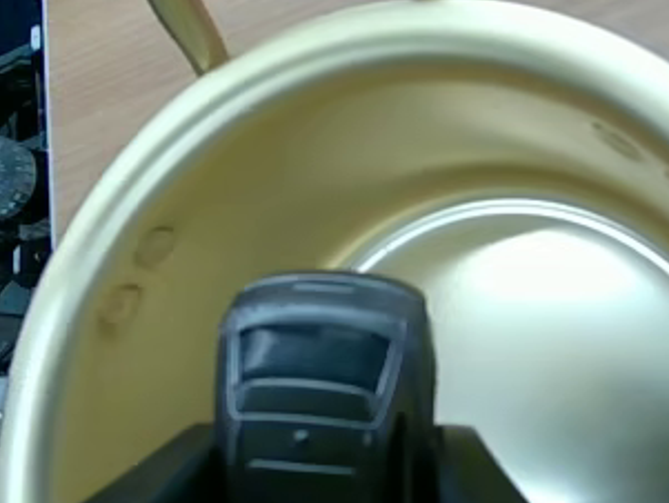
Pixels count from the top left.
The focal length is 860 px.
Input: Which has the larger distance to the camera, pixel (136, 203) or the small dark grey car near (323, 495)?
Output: Pixel (136, 203).
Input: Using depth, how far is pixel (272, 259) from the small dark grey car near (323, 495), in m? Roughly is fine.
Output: 0.12 metres.
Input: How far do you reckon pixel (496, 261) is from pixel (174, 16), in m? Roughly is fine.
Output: 0.09 metres.
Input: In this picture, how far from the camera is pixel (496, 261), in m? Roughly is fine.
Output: 0.21 metres.
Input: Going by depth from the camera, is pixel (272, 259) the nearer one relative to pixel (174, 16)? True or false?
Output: False.
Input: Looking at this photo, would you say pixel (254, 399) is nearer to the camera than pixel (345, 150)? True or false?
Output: True.
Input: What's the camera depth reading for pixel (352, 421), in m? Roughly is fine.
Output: 0.10 metres.
